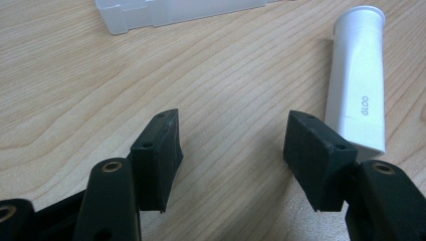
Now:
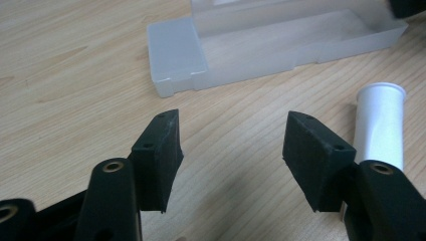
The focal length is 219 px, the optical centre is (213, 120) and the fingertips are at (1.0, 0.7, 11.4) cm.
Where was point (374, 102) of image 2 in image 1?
[352, 27]
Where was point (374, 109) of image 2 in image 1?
[352, 34]
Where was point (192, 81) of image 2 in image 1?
[149, 14]
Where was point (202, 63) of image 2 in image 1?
out of view
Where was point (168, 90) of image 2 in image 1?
[120, 24]
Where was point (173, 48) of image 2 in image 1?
out of view
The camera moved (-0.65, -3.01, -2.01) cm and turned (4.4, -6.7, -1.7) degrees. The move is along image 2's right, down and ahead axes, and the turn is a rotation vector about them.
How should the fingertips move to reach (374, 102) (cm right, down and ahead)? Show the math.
In image 1: (352, 27)
Lens distortion: small
Without the rotation = (352, 27) rotated by (-4.4, 6.7, 1.7) degrees = (389, 44)
Disparity in y = 44 − 102 = -58 px
Pixels from centre = 44 − 120 = -76 px
Depth = (focal length × move down − pixels from centre × move ahead) ÷ disparity = (219 × (-3.01) − (-76) × (-2.01)) ÷ (-58) = (-659.19 − 152.76) ÷ (-58) = -811.95 ÷ (-58) = 14.0 cm
Right of the camera = (x − centre x) × depth ÷ focal length = (374 − 213) × 14.0 ÷ 219 = 10.3 cm
Down from the camera = (y − centre y) × depth ÷ focal length = (102 − 120) × 14.0 ÷ 219 = -1.2 cm
From the fingertips = (right, down, depth) − fingertips = (10.3, -1.2, 14.0) − (1.0, 0.7, 11.4) = (9.3, -1.9, 2.6) cm
Would the fingertips close on that exact spot? no
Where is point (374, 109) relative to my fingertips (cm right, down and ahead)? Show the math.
In image 1: (352, 34)
Lens distortion: small
Without the rotation = (352, 34) rotated by (-4.4, 6.7, 1.7) degrees = (389, 51)
Disparity in y = 51 − 109 = -58 px
Pixels from centre = 51 − 120 = -69 px
Depth = (focal length × move down − pixels from centre × move ahead) ÷ disparity = (219 × (-3.01) − (-69) × (-2.01)) ÷ (-58) = (-659.19 − 138.69) ÷ (-58) = -797.88 ÷ (-58) = 13.8 cm
Right of the camera ≈ 10.3 cm
Down from the camera ≈ -0.7 cm
From the fingertips = (right, down, depth) − fingertips = (10.3, -0.7, 13.8) − (1.0, 0.7, 11.4) = (9.3, -1.4, 2.4) cm
Would the fingertips close on that exact spot? no
